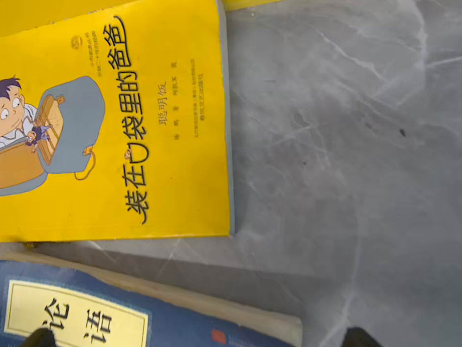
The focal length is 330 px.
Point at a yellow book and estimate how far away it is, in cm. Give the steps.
Position in the image: (92, 130)
Opposite edges: (79, 16), (87, 239)
Apparent size = √((87 − 79)² + (239 − 16)²) = 223 px
True size ≈ 14.3 cm
Depth = focal length × true size ÷ apparent size = 330 × 14.3 ÷ 223 = 21.2 cm
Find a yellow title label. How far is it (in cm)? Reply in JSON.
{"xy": [102, 330], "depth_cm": 18.5}
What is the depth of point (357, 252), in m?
0.174
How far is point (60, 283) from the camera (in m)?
0.196
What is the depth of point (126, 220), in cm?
19.8
